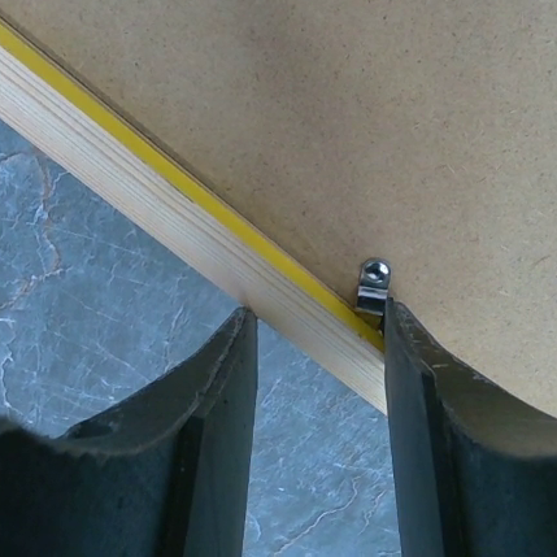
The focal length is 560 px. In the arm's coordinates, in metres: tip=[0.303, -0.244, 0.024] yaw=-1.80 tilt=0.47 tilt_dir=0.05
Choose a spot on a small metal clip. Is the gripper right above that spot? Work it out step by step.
Small metal clip: at (371, 294)
Going straight down, the gripper lands at: (323, 312)
Error right in the image ≈ 0.013 m
Error up in the image ≈ 0.003 m
Image right, in the arm's axes = (cos(yaw), sin(yaw)) = (cos(-1.80), sin(-1.80)) = (-0.227, -0.974)
Image up, in the arm's axes = (-sin(yaw), cos(yaw)) = (0.974, -0.227)
Move = error right × image right + error up × image up = 0.013 × (-0.227, -0.974) + 0.003 × (0.974, -0.227) = (0.000, -0.013) m
New position = tip + move = (0.303, -0.244) + (0.000, -0.013) = (0.303, -0.257) m
Length of the move = √(0.000² + (-0.013)²) = 0.013 m
Lined up (within 0.02 m)? 0.013 < 0.02, so yes
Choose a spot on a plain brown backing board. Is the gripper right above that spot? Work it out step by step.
Plain brown backing board: at (552, 116)
Going straight down, the gripper lands at: (323, 312)
Error right in the image ≈ 0.052 m
Error up in the image ≈ 0.052 m
Image right, in the arm's axes = (cos(yaw), sin(yaw)) = (cos(-1.80), sin(-1.80)) = (-0.227, -0.974)
Image up, in the arm's axes = (-sin(yaw), cos(yaw)) = (0.974, -0.227)
Move = error right × image right + error up × image up = 0.052 × (-0.227, -0.974) + 0.052 × (0.974, -0.227) = (0.039, -0.062) m
New position = tip + move = (0.303, -0.244) + (0.039, -0.062) = (0.342, -0.306) m
Length of the move = √(0.039² + (-0.062)²) = 0.073 m
Lined up (within 0.02 m)? 0.073 ≥ 0.02, so no
